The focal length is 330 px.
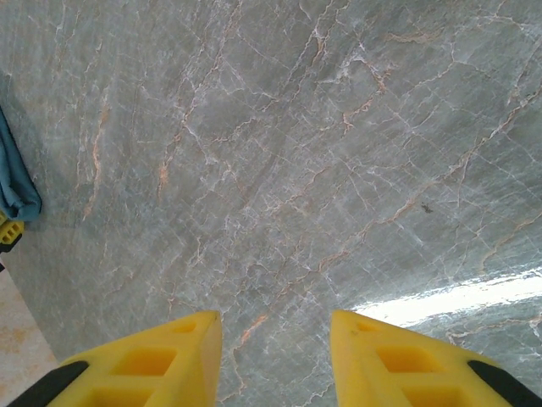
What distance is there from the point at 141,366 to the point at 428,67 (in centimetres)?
19.7

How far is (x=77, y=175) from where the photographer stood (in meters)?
0.410

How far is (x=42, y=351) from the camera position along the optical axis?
65.0 cm

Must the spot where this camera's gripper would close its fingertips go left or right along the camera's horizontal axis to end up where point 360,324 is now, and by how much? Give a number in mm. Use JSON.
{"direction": "right", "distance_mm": 21}

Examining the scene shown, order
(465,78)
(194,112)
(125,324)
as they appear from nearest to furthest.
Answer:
(465,78), (194,112), (125,324)

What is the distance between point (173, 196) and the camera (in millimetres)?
327

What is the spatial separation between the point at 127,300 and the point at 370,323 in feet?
1.388

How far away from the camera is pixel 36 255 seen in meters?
0.546

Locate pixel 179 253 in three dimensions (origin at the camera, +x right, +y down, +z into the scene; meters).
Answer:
(-0.099, 0.055, 0.346)

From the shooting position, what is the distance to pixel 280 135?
0.246 meters

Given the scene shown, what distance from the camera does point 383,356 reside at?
70mm

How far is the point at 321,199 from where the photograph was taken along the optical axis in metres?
0.244

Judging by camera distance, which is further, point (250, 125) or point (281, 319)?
point (281, 319)

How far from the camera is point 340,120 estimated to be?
0.220 m

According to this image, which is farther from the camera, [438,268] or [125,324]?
[125,324]

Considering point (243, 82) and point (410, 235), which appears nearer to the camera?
point (410, 235)

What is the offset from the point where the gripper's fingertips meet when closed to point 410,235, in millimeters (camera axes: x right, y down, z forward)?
(89, -12, 124)

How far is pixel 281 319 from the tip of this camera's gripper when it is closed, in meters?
0.216

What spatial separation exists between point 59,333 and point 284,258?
0.539 metres

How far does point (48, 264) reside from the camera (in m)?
0.531

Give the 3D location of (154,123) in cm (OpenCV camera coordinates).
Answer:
(-11.4, -7.3, 31.2)

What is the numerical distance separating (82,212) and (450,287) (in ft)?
1.395

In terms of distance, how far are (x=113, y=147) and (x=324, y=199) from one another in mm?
247

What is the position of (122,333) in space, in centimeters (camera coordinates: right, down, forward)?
(-21.5, 18.8, 46.5)

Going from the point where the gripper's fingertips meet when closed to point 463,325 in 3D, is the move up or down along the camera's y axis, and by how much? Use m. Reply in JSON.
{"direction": "down", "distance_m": 0.046}

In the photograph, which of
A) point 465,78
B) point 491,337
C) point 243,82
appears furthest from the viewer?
point 243,82

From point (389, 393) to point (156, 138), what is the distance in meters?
0.308
